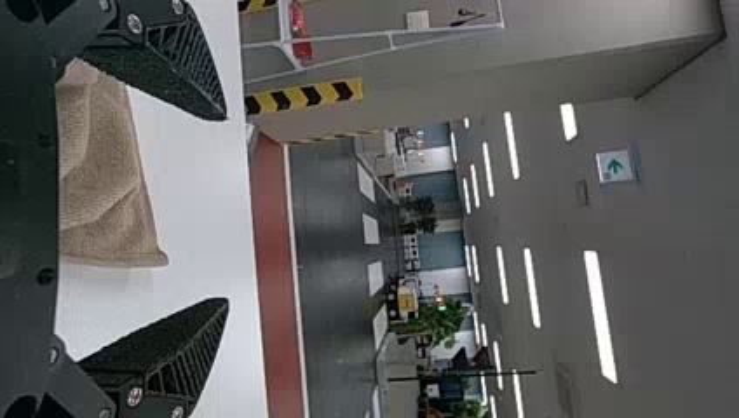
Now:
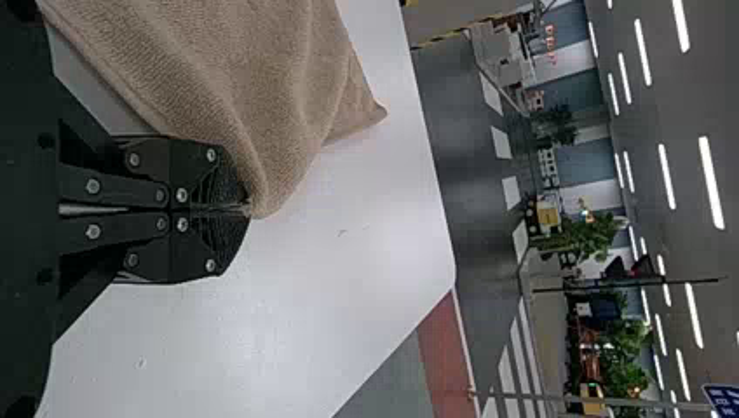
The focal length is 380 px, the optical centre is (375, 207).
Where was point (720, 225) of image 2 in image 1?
[537, 324]
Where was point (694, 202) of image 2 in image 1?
[520, 302]
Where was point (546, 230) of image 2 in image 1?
[404, 315]
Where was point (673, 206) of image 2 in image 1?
[506, 301]
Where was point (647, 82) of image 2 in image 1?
[490, 194]
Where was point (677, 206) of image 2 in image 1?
[508, 302]
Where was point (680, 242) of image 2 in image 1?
[510, 334]
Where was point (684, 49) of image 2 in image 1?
[515, 177]
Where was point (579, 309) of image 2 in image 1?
[429, 390]
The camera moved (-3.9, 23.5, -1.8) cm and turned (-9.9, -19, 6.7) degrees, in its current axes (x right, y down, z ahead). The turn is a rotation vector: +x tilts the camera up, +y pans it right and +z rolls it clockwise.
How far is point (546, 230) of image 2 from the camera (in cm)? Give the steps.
In image 1: (404, 315)
Lens distortion: small
Without the rotation = (404, 315) rotated by (9.9, 19, -6.7) degrees = (545, 241)
Shift in y = 241 − 230 = 11 px
Pixels from centre = 241 − 207 = 34 px
Depth = (focal length × move down − pixels from centre × move ahead) / shift = (380 × 23.5 − 34 × (-1.8)) / 11 = (8930 − (-61.2)) / 11 = 8991.2 / 11 = 817.4 cm
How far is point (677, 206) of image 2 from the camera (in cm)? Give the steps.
In image 1: (508, 302)
Lens distortion: small
Without the rotation = (508, 302) rotated by (9.9, 19, -6.7) degrees = (677, 219)
Shift in y = 219 − 206 = 13 px
Pixels from centre = 219 − 207 = 12 px
Depth = (focal length × move down − pixels from centre × move ahead) / shift = (380 × 23.5 − 12 × (-1.8)) / 13 = (8930 − (-21.6)) / 13 = 8951.6 / 13 = 688.6 cm
